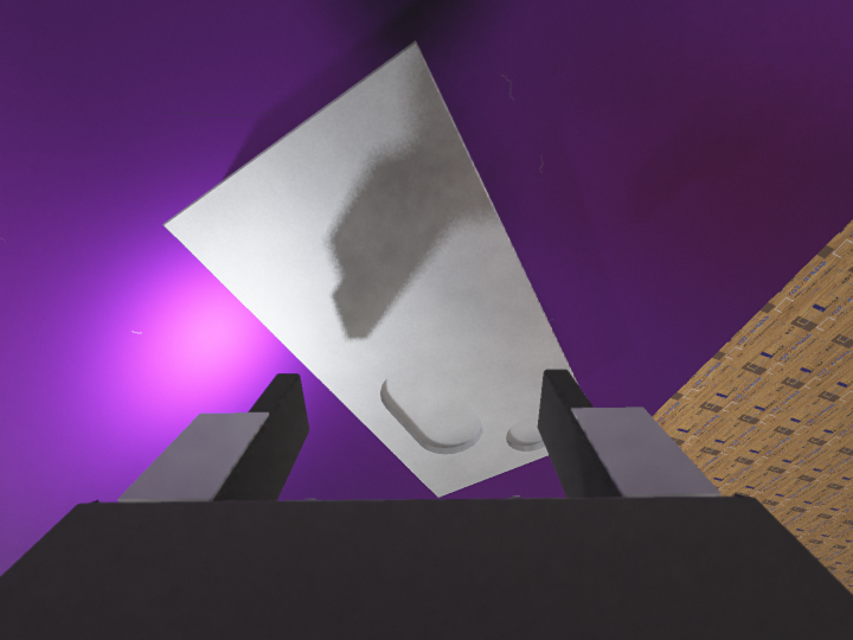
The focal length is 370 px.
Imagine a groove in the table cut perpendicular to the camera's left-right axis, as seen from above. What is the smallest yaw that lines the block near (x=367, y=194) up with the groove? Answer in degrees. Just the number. 25
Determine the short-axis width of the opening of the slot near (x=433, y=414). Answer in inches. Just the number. 1.2
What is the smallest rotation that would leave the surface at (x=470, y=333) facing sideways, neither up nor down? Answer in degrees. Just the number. 90
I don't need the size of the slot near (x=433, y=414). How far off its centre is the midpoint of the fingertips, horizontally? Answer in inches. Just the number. 1.3
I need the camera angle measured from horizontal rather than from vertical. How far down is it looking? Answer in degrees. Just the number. 57
